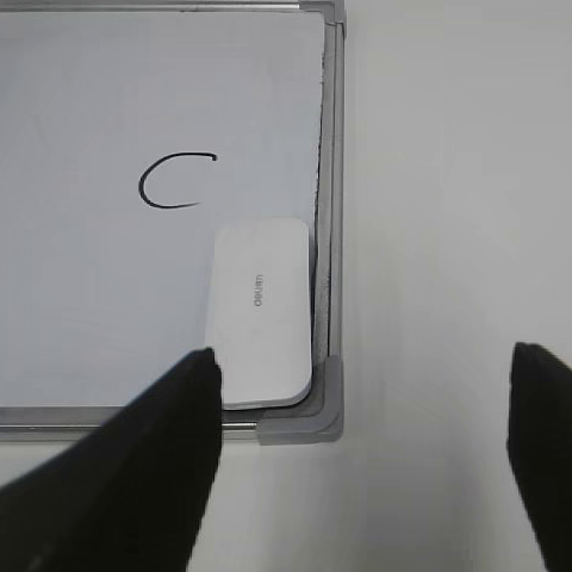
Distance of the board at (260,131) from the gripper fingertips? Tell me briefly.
Measured at the fingertips, my distance to the board at (260,131) is 0.393 meters.
